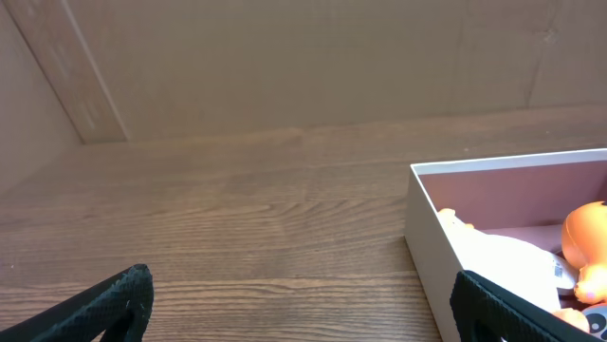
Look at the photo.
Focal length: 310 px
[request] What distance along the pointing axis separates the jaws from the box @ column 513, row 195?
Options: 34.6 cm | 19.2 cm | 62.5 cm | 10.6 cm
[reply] 19.2 cm
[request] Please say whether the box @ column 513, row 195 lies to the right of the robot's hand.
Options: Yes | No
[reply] Yes
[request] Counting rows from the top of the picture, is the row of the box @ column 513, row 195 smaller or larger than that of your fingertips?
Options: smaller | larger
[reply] smaller
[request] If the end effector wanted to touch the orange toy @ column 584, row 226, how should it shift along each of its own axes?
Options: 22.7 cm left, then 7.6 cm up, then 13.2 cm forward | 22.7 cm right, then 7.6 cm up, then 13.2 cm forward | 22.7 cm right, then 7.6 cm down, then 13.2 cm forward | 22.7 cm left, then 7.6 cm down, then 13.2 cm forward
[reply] 22.7 cm right, then 7.6 cm down, then 13.2 cm forward
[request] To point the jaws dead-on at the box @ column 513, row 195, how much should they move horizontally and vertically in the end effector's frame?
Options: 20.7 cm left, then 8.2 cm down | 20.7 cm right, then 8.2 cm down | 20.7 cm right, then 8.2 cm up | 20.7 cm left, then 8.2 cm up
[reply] 20.7 cm right, then 8.2 cm down
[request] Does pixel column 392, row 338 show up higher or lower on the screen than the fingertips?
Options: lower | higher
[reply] lower
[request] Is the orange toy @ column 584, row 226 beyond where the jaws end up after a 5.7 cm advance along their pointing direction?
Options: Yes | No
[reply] Yes
